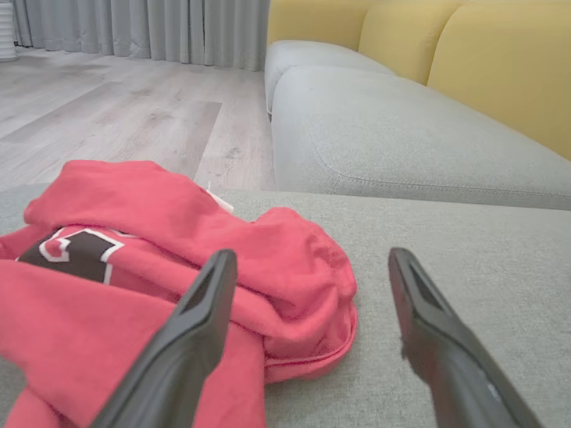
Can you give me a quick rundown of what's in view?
A crumpled red garment with a black and white print lies on a grey upholstered surface, with two dark gripper fingers in the foreground. Behind it is a grey sofa section with yellow back cushions. Light wood-look flooring and grey curtains are visible in the background.
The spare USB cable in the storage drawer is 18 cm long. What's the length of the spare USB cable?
18 cm
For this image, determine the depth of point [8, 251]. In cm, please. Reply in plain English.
I'd estimate 19.7cm.
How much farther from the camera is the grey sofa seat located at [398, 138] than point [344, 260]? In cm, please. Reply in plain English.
42.1cm behind.
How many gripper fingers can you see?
Two gripper fingers are visible.
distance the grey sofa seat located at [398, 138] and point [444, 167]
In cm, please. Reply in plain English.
Straight line: 10.3cm.
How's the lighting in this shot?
It's bright and fairly even, with no harsh shadows.
